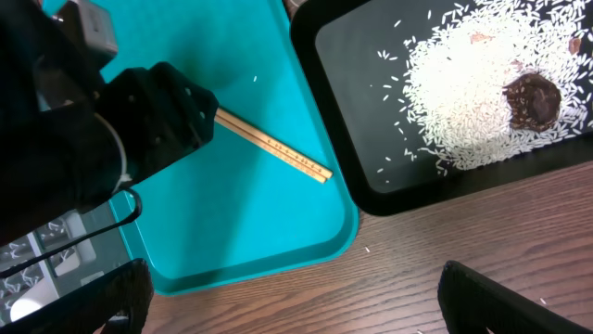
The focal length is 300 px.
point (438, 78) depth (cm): 24.9
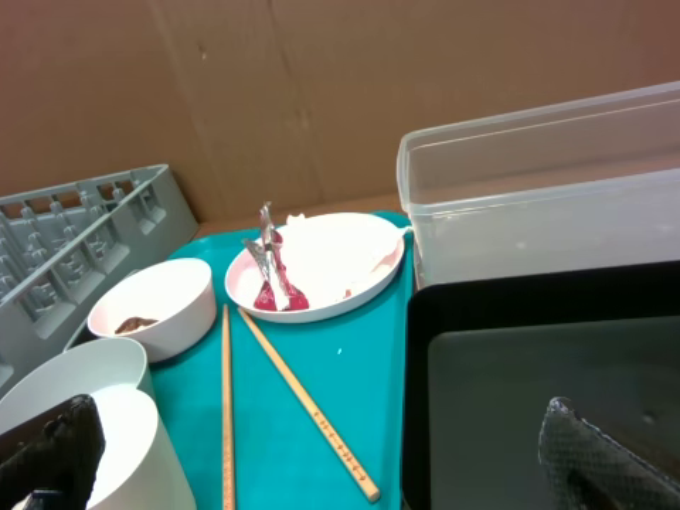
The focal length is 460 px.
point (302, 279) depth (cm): 47.1
